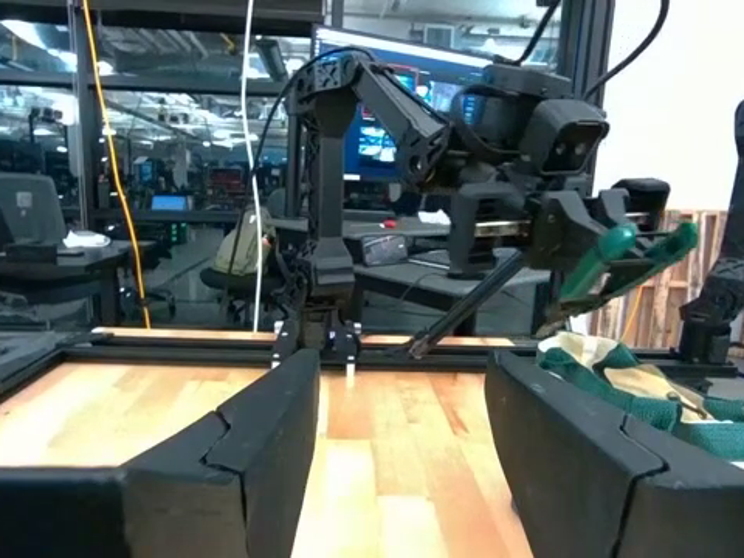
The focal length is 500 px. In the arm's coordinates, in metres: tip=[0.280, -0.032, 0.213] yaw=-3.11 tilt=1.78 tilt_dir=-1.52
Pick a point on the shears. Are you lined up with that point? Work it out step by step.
Shears: at (622, 248)
Spot straight below the gripper: below the image
Error right in the image ≈ 0.161 m
Error up in the image ≈ 0.218 m
Image right, in the arm's axes = (cos(yaw), sin(yaw)) = (cos(-3.11), sin(-3.11)) = (-1.000, -0.032)
Image up, in the arm's axes = (-sin(yaw), cos(yaw)) = (0.032, -1.000)
Move = error right × image right + error up × image up = 0.161 × (-1.000, -0.032) + 0.218 × (0.032, -1.000) = (-0.154, -0.223) m
New position = tip + move = (0.280, -0.032) + (-0.154, -0.223) = (0.126, -0.255) m
Distance to move = √((-0.154)² + (-0.223)²) = 0.271 m
Lined up (within 0.02 m)? 0.271 ≥ 0.02, so no
